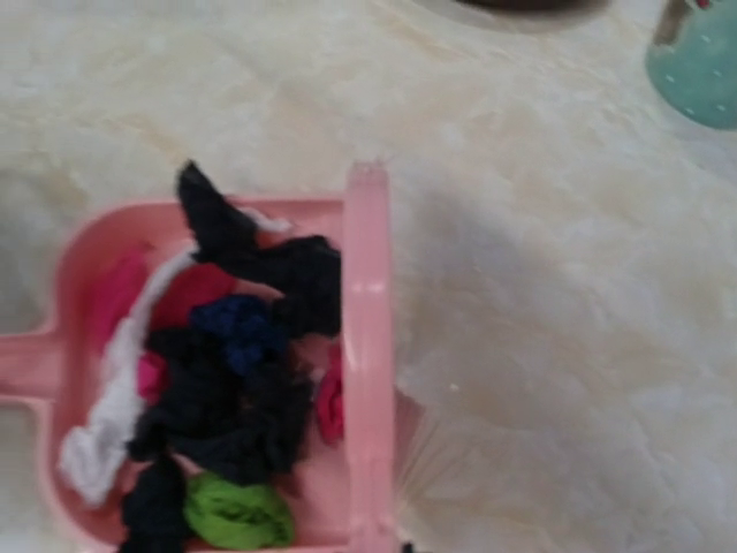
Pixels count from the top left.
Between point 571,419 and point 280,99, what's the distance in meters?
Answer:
I get 0.205 metres.
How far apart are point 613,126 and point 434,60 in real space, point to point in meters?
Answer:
They're about 0.100 metres apart.
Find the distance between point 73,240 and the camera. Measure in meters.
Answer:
0.217 metres or so.
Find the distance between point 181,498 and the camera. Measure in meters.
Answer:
Approximately 0.201 metres.
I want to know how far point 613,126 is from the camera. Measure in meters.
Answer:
About 0.284 metres from the camera.
